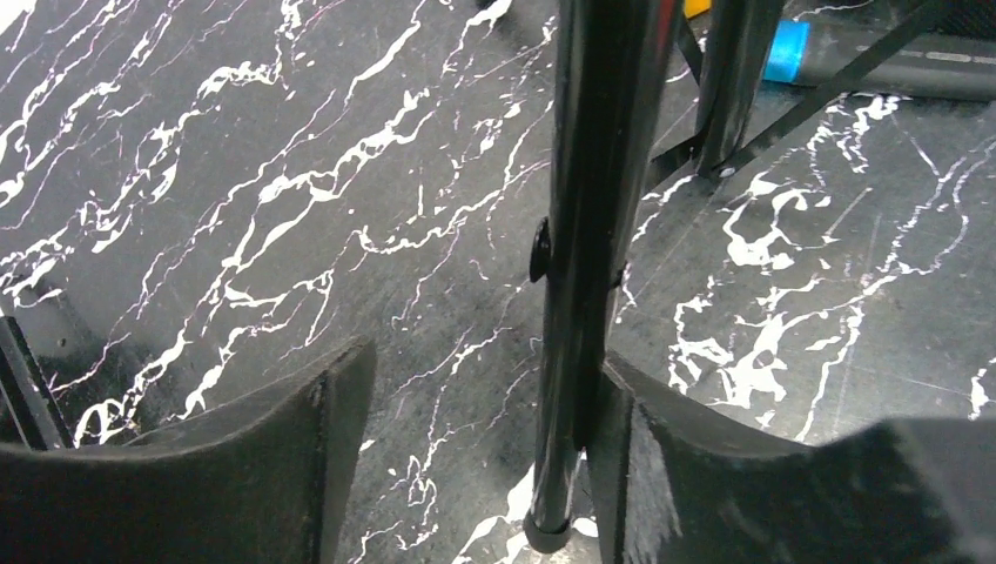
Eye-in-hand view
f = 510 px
(1) how far forward must the claw go to be level with the blue cap
In inches, please.
Solution: 5
(2) sideways move needed to align with the blue cap? In inches, please.
Solution: right by 5
